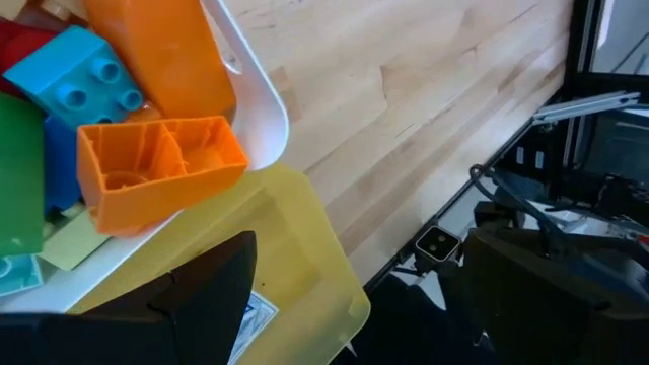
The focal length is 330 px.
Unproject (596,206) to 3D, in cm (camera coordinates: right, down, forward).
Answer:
(56.7, 4.4, 68.3)

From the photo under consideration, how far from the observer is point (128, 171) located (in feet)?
0.502

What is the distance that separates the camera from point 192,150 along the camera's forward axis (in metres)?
0.168

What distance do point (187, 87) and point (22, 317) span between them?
13.7cm

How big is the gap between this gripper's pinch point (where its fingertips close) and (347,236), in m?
0.244

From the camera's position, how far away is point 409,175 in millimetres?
384

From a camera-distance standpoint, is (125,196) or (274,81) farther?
(274,81)

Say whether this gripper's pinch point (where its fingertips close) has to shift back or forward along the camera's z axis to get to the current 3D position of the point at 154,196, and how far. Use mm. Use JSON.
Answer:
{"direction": "forward", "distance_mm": 29}

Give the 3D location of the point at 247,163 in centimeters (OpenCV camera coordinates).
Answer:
(-3.9, -1.1, 16.0)

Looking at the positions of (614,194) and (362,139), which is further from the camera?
(614,194)

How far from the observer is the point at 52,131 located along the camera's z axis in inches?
5.63

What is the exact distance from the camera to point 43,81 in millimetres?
116

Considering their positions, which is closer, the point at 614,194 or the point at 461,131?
the point at 461,131

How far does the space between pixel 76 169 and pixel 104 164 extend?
22mm

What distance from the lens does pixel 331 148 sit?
0.972 feet

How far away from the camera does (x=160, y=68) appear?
140mm

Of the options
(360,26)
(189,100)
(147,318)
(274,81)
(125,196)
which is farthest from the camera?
(360,26)

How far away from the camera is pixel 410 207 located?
0.408m

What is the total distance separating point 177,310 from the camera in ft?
0.201

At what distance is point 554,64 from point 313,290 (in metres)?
0.539

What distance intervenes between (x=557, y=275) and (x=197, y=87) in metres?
0.157

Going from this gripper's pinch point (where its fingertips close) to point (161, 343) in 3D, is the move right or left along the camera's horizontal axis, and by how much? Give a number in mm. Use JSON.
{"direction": "left", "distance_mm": 39}

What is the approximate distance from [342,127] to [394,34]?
98mm

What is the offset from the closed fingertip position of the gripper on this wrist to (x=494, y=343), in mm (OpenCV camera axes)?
(35, 23, -22)

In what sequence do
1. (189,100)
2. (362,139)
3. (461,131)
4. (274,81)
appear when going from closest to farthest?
1. (189,100)
2. (274,81)
3. (362,139)
4. (461,131)

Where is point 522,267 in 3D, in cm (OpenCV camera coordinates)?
(4.6, 1.9, 7.6)

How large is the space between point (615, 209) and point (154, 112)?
837 millimetres
